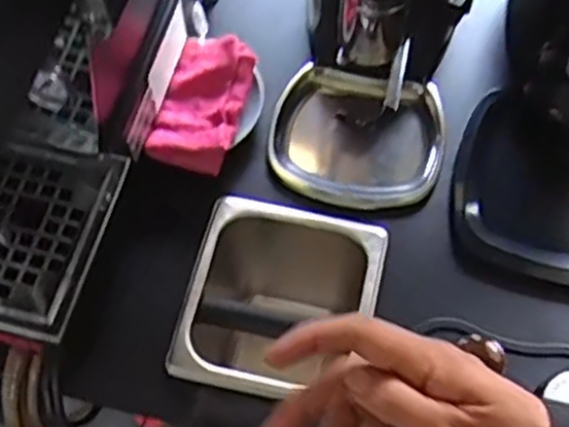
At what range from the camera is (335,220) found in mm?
695

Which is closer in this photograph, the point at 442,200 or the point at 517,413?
the point at 517,413

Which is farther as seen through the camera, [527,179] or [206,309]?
[527,179]

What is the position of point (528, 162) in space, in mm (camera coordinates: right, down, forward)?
(235, -48, 754)

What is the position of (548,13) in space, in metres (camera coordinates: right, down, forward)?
(0.227, -0.169, 0.689)

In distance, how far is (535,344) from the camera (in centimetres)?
64.3

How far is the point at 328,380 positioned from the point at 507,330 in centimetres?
32.9

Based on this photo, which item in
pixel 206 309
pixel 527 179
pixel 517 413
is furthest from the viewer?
pixel 527 179

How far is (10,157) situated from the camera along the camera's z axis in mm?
631

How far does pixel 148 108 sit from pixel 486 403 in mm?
448

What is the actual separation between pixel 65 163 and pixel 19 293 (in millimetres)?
120

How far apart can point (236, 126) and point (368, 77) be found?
135mm

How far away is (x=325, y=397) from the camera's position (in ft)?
1.267

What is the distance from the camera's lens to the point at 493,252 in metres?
0.684

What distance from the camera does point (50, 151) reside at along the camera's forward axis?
0.633 metres

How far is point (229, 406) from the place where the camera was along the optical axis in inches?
24.49

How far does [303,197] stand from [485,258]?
0.173 meters

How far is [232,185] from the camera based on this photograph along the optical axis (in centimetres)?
72.0

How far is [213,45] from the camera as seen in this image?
758 millimetres

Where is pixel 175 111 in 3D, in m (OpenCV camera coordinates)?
(-0.102, -0.093, 0.732)

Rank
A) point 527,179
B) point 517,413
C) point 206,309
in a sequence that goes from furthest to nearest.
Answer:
point 527,179, point 206,309, point 517,413

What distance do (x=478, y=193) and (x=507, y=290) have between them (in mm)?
136
